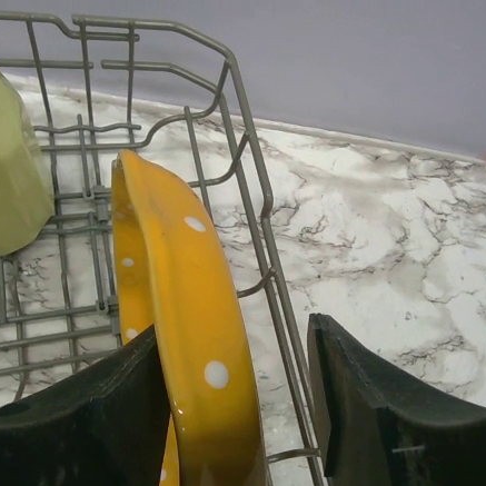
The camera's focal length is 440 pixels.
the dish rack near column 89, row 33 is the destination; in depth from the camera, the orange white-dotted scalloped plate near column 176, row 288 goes farther
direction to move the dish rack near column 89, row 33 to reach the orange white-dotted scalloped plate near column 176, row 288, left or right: right
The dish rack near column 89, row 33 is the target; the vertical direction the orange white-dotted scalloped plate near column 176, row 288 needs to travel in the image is up.
